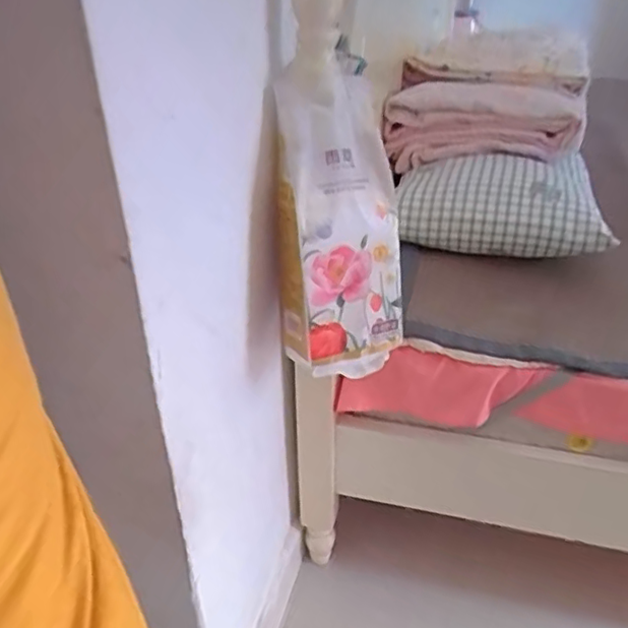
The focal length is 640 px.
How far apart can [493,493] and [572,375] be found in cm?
26.9

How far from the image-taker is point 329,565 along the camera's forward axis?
1275mm

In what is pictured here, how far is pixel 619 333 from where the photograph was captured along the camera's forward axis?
980 millimetres

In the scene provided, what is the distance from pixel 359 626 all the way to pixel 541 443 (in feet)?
1.558

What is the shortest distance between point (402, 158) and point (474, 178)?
0.172 m

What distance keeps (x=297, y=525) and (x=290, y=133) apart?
741 mm

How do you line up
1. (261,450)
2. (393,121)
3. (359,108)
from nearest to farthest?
(359,108), (261,450), (393,121)

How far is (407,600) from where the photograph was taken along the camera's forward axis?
1185mm

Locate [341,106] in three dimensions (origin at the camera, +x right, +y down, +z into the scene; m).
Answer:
(0.030, -0.222, 0.679)

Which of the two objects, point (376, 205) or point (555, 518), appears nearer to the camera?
point (376, 205)

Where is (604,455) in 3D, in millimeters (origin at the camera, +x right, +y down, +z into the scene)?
(424, 207, 930)

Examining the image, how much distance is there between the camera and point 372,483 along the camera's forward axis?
42.78 inches

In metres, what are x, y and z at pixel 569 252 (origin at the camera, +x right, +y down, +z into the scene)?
(0.411, -0.099, 1.022)

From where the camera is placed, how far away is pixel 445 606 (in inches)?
46.36

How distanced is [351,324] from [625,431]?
1.430ft

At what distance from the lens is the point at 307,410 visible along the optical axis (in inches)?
38.42

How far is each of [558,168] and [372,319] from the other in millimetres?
509

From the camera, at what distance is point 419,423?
1.009 meters

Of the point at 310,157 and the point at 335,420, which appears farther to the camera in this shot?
the point at 335,420

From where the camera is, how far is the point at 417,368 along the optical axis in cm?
92.9

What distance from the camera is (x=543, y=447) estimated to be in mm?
960

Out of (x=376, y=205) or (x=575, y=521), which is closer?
(x=376, y=205)

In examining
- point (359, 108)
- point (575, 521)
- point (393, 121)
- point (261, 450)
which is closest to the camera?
point (359, 108)
